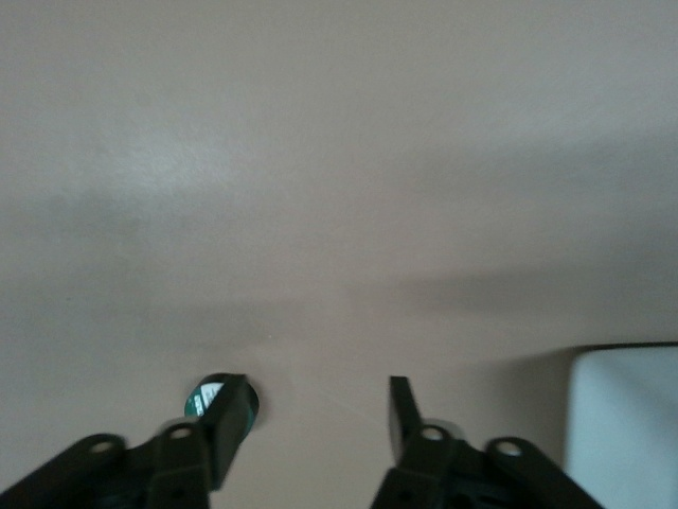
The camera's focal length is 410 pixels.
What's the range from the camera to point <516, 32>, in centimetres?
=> 25.0 cm
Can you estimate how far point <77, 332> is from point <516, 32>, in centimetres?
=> 37.3 cm
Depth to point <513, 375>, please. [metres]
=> 0.297 m
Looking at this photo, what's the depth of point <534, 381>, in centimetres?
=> 29.7 cm
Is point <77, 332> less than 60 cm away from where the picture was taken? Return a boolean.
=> true
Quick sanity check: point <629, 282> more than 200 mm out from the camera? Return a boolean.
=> true
